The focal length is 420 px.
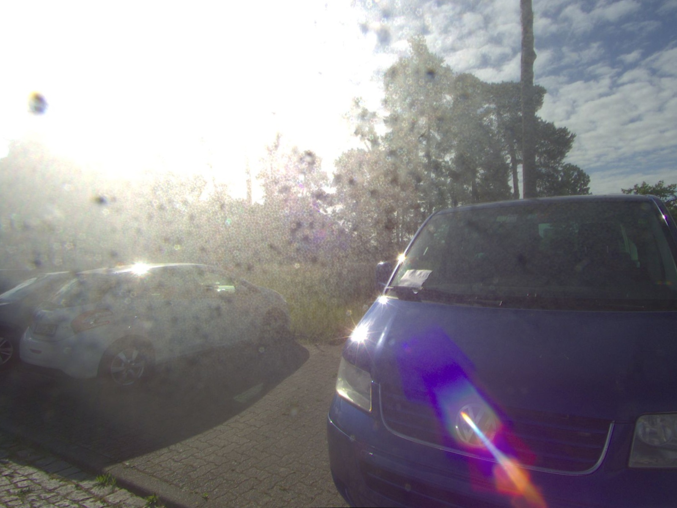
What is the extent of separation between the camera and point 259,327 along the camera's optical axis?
22.6ft

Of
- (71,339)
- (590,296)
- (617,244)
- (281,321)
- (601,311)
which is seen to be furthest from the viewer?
(281,321)

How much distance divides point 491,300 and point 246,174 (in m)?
32.1

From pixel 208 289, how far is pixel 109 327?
146cm

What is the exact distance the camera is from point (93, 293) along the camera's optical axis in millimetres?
5073

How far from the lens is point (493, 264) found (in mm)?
3613

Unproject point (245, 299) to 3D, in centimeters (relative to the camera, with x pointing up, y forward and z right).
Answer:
(-70, 669, -148)

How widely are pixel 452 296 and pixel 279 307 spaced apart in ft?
17.1

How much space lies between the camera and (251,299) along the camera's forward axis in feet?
22.3

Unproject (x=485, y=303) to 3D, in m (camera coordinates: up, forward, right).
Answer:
(-0.26, 2.26, 0.81)

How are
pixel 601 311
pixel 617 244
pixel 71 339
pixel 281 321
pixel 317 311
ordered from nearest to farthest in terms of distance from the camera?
1. pixel 601 311
2. pixel 617 244
3. pixel 71 339
4. pixel 281 321
5. pixel 317 311

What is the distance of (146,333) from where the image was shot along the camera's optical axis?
17.3 ft

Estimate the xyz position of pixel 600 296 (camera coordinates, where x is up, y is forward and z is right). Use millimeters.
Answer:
(-199, 2006, 1300)

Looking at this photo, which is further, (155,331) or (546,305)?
(155,331)

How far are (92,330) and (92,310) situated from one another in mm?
230

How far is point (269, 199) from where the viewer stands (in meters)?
62.1

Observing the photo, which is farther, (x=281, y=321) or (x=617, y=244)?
(x=281, y=321)

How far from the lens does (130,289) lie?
5.28 meters

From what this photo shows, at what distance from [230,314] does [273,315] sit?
3.14 ft

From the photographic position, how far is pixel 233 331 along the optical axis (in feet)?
21.1

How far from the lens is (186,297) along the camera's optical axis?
5828 millimetres

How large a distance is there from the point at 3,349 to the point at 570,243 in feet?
26.8
